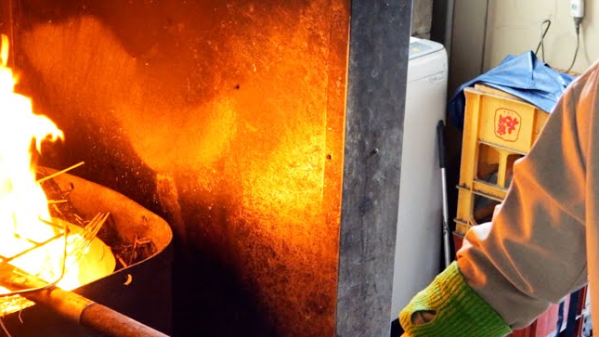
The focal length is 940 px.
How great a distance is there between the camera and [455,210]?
4.64 metres

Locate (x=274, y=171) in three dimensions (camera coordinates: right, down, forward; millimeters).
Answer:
(-56, 6, 2106)

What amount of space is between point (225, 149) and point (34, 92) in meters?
0.75

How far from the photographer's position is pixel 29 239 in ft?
7.67

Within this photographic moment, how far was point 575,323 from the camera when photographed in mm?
4180

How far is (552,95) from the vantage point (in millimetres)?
4057

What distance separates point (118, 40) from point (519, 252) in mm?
1346

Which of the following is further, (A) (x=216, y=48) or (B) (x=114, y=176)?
(B) (x=114, y=176)

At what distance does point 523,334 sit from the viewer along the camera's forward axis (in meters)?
3.98

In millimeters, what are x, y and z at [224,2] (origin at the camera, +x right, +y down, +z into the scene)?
(-168, -371, 2078)

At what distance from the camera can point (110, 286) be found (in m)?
2.01

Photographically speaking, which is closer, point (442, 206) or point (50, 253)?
point (50, 253)

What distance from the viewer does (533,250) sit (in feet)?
4.36

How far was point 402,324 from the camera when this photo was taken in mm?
1483

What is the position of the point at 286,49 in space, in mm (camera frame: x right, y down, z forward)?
(-28, -254, 1996)

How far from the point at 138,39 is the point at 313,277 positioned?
2.39 feet

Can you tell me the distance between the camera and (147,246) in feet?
7.55

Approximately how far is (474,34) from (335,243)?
3.17 m

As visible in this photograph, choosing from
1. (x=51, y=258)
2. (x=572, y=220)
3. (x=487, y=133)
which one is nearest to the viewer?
(x=572, y=220)

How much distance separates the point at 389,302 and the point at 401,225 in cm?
206

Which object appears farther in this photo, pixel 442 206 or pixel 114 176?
pixel 442 206

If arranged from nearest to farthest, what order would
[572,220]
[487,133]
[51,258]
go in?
[572,220]
[51,258]
[487,133]

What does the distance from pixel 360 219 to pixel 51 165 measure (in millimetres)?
1043
